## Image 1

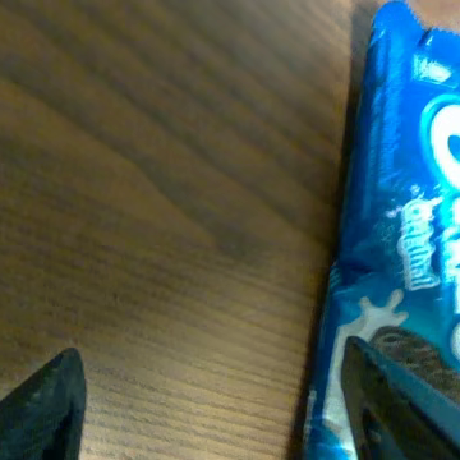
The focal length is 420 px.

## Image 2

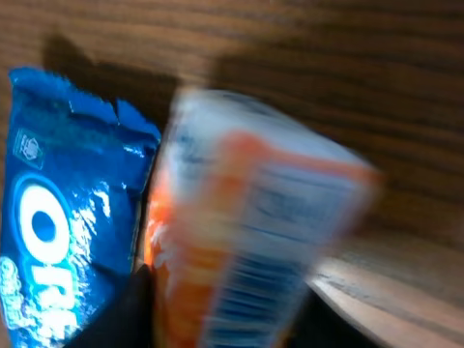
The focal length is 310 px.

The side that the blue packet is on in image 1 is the right.
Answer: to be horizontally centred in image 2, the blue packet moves right.
